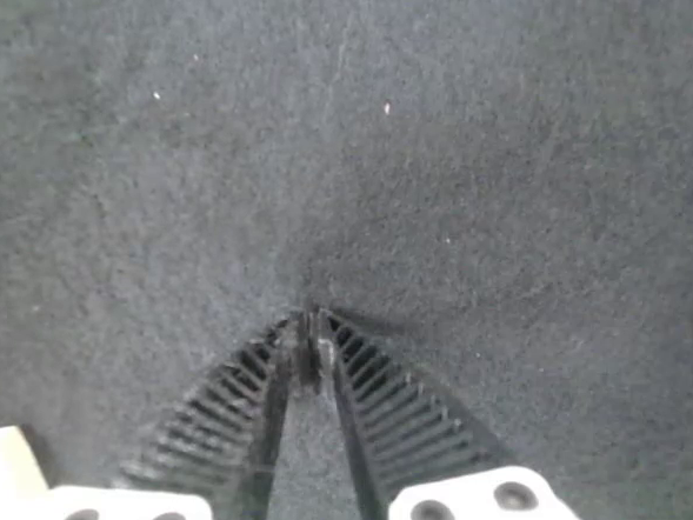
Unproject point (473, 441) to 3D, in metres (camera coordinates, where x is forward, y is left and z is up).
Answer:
(0.087, -0.020, -0.029)

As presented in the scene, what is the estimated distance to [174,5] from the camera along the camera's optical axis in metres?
0.110

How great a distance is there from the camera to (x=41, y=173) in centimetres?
12.0

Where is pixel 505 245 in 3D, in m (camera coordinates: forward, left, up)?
(0.118, -0.035, 0.003)

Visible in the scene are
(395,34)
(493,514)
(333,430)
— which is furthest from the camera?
(333,430)

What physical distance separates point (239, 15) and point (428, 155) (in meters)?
0.049

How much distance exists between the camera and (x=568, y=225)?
11.6cm

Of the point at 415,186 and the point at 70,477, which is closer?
the point at 415,186

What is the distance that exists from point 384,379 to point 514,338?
0.126ft

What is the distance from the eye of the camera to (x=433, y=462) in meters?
0.083

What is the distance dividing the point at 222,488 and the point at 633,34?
0.113 m

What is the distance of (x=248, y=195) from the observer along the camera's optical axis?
118mm

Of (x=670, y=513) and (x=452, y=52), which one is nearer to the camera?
(x=452, y=52)

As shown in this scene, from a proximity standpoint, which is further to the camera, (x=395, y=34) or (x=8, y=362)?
(x=8, y=362)

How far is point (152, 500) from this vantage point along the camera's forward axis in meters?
0.074

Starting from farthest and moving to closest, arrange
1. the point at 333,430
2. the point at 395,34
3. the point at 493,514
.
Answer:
the point at 333,430 > the point at 395,34 > the point at 493,514

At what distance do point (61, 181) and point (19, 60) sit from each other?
1.04 inches

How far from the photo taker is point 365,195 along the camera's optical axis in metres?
0.117

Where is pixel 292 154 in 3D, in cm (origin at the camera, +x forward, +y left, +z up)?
(11.6, 1.2, 2.3)

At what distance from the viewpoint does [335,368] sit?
10.9 cm

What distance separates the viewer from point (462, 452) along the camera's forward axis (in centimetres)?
8.5

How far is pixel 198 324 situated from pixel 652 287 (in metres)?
0.103
